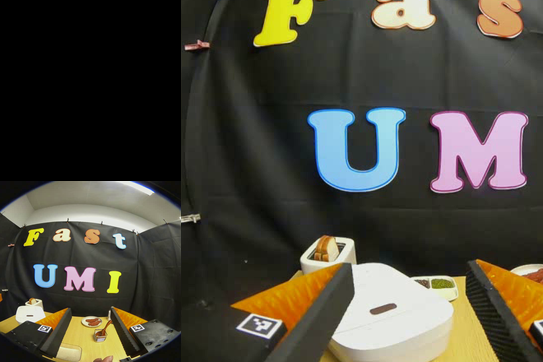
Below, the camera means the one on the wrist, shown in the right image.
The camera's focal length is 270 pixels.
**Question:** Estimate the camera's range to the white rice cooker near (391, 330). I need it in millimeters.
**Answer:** It's 367 millimetres away.

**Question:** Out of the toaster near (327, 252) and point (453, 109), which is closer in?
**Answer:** Going with the toaster near (327, 252).

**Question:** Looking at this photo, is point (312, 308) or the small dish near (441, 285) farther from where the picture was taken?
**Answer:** The small dish near (441, 285) lies farther out.

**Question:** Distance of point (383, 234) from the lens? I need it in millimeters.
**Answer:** That's 924 millimetres.

